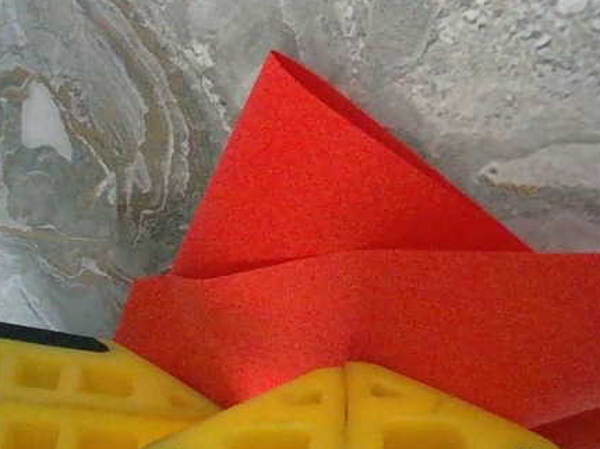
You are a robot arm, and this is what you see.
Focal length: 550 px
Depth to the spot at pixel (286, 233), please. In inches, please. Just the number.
3.7
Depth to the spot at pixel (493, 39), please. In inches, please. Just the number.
2.7
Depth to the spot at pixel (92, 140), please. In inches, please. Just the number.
4.9
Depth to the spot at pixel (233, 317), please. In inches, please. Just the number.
4.1
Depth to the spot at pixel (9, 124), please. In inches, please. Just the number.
5.7
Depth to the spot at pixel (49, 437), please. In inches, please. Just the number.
3.9
